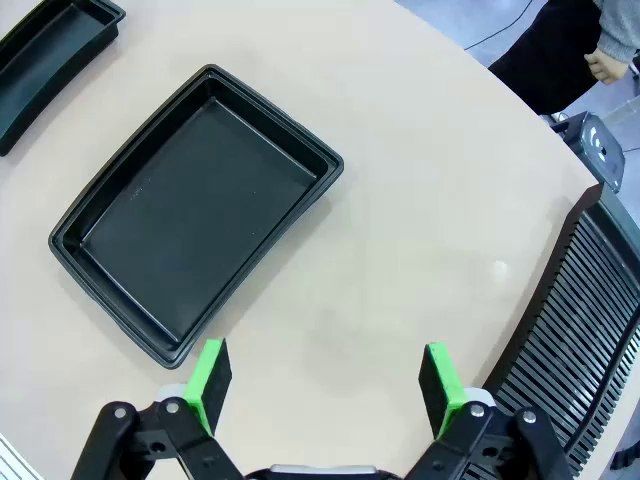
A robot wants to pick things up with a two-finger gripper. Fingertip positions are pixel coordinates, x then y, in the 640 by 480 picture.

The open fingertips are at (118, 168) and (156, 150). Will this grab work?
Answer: No

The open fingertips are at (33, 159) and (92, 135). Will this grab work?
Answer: No

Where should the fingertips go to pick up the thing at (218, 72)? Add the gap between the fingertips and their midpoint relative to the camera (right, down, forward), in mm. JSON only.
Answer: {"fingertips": [[225, 134], [270, 88]], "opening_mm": 57, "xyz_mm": [-58, -112, 271]}

